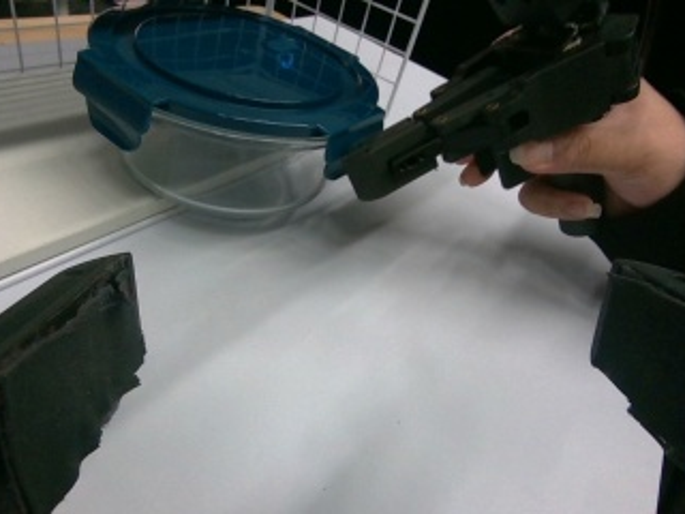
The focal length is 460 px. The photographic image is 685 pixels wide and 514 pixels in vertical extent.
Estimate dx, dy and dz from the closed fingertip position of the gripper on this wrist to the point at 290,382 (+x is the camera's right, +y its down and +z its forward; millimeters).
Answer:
(-28, 48, 86)

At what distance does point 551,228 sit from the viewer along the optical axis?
0.369 m

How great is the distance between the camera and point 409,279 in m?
0.273

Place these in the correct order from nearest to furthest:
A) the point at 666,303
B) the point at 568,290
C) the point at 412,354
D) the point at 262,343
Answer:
the point at 666,303 < the point at 262,343 < the point at 412,354 < the point at 568,290

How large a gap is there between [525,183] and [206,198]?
17.7 centimetres

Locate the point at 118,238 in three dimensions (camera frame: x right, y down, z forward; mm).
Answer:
(-113, -9, 229)

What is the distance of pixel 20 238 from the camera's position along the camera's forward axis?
7.68 inches

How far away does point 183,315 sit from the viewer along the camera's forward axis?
0.683 feet

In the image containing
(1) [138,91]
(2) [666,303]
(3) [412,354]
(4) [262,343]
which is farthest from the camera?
(3) [412,354]

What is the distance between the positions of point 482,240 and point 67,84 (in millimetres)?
299

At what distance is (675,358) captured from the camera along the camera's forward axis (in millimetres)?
76

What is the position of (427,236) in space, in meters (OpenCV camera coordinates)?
(0.056, -0.013, 0.310)

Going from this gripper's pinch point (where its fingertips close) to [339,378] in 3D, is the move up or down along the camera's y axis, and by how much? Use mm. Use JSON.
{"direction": "down", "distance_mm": 48}

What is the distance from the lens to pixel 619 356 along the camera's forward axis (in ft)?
0.283

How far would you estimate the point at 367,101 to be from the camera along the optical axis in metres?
0.237

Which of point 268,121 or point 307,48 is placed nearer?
point 268,121

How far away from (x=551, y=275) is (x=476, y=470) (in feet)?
0.556

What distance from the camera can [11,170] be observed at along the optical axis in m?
0.223

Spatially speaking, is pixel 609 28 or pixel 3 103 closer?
pixel 609 28

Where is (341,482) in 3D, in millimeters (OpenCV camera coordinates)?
(-1, 85, 173)

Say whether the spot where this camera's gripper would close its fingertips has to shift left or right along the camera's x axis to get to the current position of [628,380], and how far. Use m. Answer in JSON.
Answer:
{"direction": "right", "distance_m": 0.046}

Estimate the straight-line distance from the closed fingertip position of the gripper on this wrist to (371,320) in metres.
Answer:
0.130

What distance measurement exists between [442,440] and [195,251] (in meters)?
0.150

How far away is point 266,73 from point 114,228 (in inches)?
4.62

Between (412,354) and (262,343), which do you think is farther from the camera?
(412,354)

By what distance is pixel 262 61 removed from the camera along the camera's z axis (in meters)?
0.260

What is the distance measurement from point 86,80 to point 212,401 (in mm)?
148
